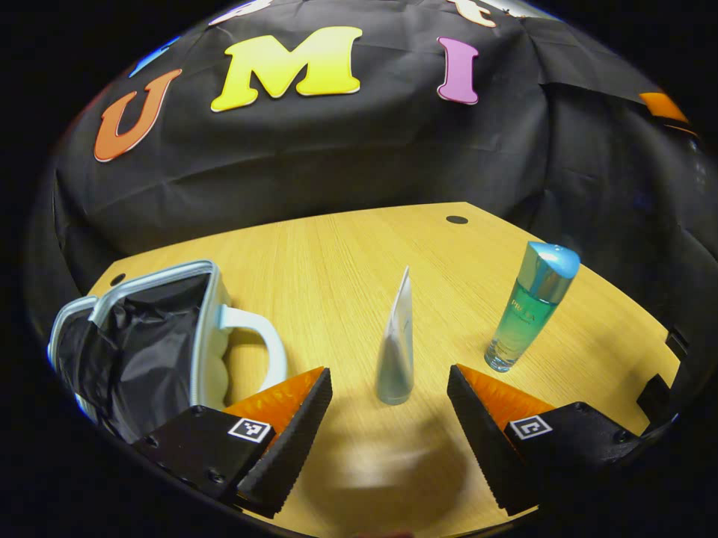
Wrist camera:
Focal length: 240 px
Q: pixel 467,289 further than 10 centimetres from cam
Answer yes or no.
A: Yes.
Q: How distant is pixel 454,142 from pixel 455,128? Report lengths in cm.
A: 4.7 centimetres.
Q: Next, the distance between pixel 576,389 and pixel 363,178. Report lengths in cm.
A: 58.3 centimetres.
